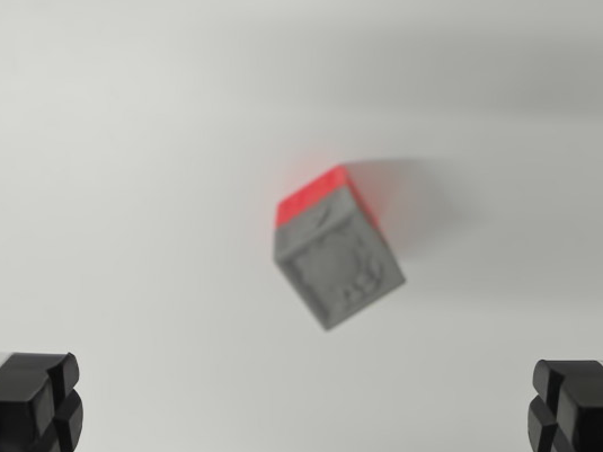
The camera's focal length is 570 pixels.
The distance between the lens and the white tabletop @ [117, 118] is 15in.
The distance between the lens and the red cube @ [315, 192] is 15in.
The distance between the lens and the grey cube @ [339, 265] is 12in.
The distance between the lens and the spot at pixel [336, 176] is 15in.
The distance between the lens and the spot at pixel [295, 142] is 15in.
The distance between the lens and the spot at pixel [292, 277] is 12in.
